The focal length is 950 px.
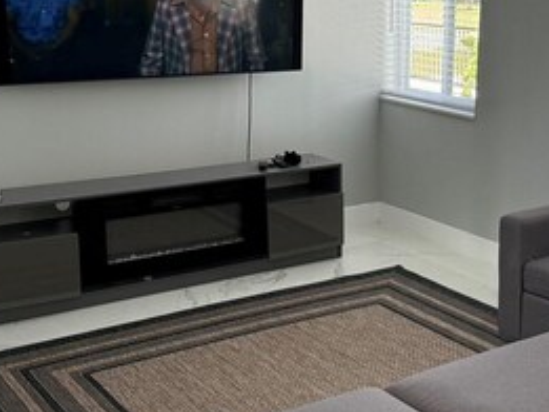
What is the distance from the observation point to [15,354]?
4.22m

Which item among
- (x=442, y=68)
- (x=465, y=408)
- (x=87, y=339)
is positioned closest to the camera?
(x=465, y=408)

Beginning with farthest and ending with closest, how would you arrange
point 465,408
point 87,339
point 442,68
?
1. point 442,68
2. point 87,339
3. point 465,408

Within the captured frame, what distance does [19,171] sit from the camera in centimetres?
495

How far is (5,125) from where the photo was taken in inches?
192

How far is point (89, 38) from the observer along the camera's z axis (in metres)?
4.84

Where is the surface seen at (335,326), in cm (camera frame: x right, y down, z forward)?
(29, 56, 438)

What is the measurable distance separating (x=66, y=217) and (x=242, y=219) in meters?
0.92

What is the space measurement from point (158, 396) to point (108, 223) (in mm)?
1294

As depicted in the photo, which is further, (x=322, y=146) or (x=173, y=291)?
(x=322, y=146)

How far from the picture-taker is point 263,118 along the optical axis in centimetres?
558

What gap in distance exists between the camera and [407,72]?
231 inches

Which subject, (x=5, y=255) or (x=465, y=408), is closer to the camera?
(x=465, y=408)

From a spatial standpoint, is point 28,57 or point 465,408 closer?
point 465,408

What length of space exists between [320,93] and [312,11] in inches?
19.4

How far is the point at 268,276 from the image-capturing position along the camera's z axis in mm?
5127

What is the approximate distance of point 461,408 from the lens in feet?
8.21

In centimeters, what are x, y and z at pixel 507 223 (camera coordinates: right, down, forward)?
(97, 8, 384)

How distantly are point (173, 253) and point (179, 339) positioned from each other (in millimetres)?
817

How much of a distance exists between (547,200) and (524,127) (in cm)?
41

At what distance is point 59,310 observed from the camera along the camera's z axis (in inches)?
184

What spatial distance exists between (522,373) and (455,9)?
3.18 metres

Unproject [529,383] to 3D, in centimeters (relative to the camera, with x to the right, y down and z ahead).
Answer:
(72, 51, 262)
